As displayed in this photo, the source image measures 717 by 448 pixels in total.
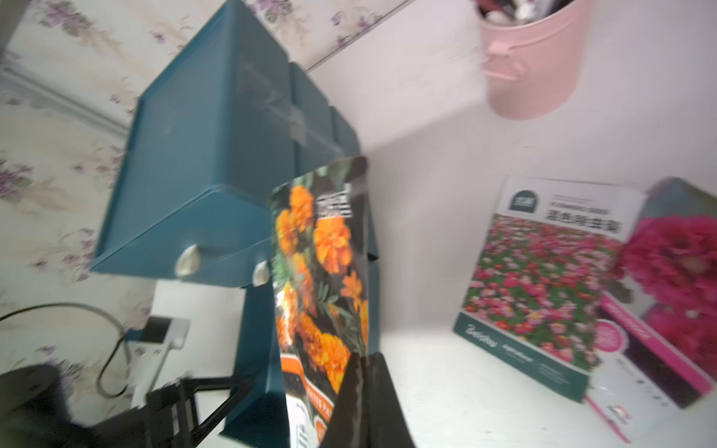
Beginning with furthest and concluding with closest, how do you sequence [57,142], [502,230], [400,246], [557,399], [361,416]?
1. [57,142]
2. [400,246]
3. [502,230]
4. [557,399]
5. [361,416]

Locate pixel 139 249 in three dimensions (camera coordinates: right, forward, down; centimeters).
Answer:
(-18.0, 20.9, 2.0)

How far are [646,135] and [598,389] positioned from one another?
21.6 cm

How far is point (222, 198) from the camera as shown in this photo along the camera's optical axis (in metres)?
0.169

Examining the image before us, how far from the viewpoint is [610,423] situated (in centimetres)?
19.5

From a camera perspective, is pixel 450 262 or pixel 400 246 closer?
pixel 450 262

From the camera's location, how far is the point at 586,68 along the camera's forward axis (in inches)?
10.75

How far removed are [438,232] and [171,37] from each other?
0.643 meters

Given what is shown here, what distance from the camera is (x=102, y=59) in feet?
1.774

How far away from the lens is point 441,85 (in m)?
0.361

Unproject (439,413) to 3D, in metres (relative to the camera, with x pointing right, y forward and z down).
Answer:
(0.081, 0.253, 0.176)

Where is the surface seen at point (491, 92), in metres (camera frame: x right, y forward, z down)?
(0.156, 0.296, -0.144)

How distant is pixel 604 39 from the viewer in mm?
272

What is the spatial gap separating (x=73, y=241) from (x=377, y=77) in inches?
29.76

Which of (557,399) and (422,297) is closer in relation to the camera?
(557,399)

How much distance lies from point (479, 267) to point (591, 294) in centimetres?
9.1

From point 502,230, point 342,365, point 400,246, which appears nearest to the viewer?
point 342,365

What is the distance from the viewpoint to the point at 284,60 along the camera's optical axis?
10.67 inches

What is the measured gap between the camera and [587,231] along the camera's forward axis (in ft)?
0.770

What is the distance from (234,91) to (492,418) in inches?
13.47

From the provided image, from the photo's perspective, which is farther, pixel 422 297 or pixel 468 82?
pixel 468 82

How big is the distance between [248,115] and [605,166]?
0.328m

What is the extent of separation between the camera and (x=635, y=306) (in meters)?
0.205
